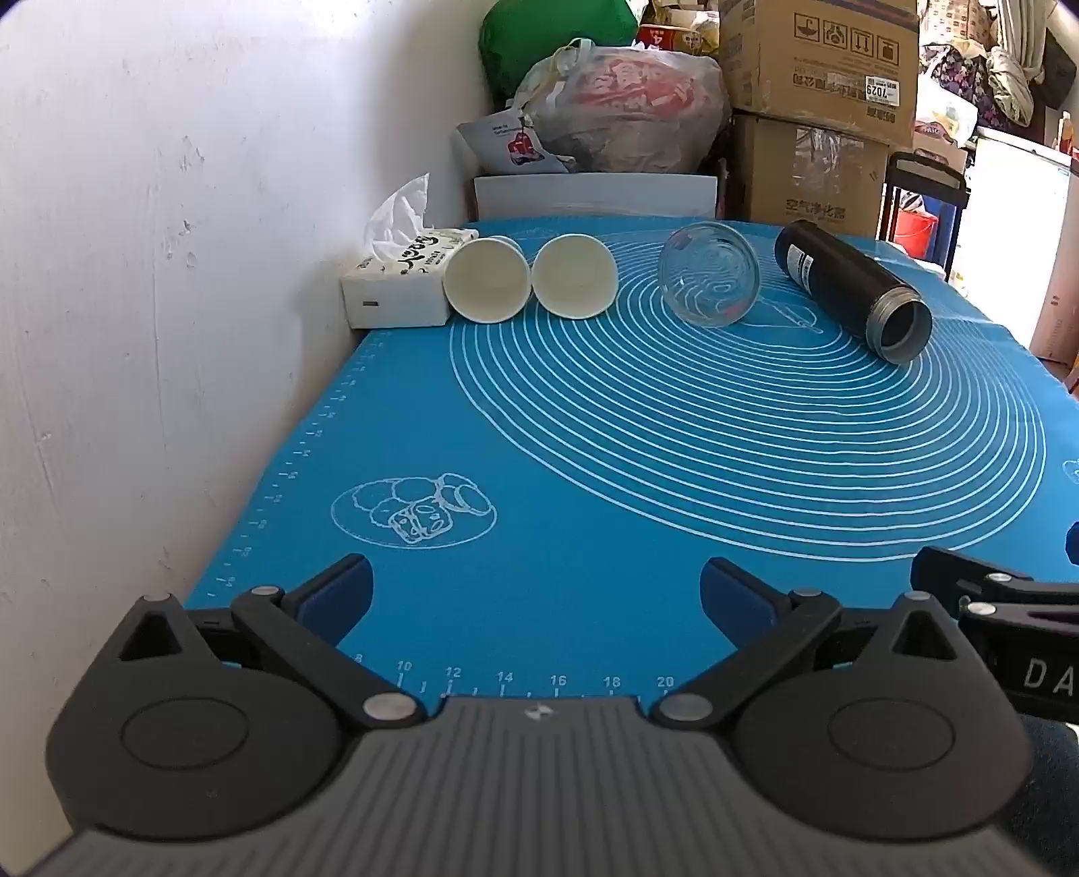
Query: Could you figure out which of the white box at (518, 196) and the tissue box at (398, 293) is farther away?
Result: white box
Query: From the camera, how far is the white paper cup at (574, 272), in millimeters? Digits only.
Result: 383
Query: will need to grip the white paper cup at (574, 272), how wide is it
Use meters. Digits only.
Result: 0.068
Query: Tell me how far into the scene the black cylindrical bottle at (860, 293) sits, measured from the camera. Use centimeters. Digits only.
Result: 32.6
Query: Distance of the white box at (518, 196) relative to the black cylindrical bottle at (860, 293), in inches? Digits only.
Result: 20.7
